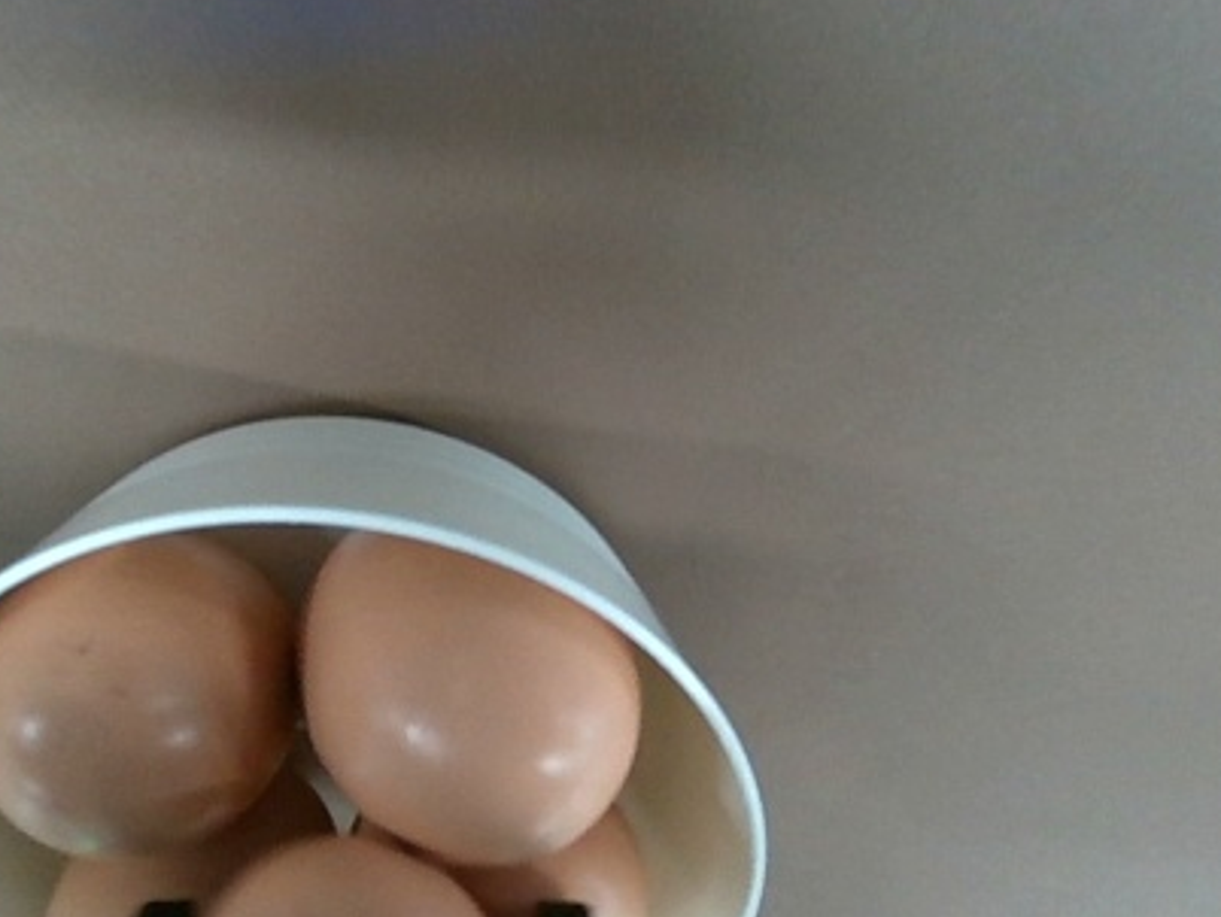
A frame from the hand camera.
[request] What width must the gripper clear to close on the brown egg located at x=472, y=699? Use m.
[reply] 0.043 metres
